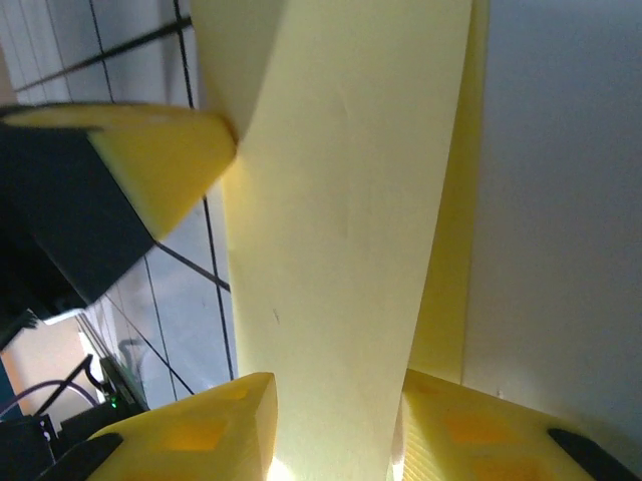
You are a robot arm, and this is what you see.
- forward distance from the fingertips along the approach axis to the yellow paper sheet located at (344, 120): 28 mm.
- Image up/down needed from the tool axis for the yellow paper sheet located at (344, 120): Up.
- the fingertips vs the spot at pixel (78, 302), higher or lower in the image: Lower.
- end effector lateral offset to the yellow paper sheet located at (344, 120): Right by 3 mm.
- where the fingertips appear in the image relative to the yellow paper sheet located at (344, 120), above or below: Below.
